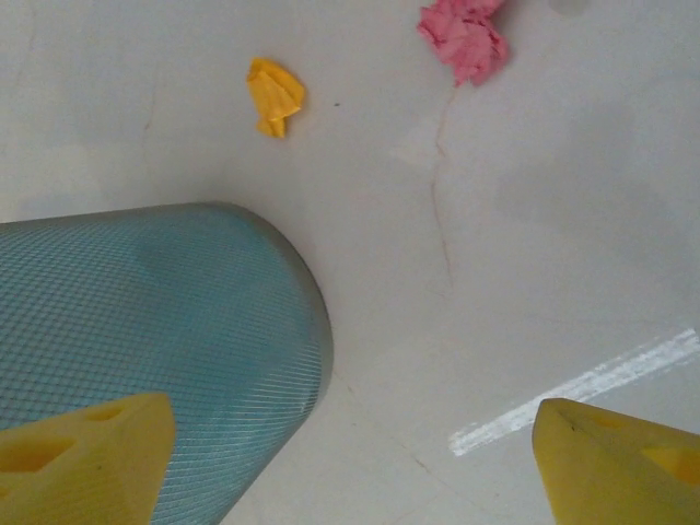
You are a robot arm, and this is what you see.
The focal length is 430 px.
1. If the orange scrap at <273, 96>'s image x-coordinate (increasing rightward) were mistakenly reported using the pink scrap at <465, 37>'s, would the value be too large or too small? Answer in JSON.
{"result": "too large"}
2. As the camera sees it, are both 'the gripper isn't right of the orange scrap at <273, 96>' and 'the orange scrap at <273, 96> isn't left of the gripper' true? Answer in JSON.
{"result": "no"}
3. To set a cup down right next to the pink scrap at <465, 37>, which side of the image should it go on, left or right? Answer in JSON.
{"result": "right"}
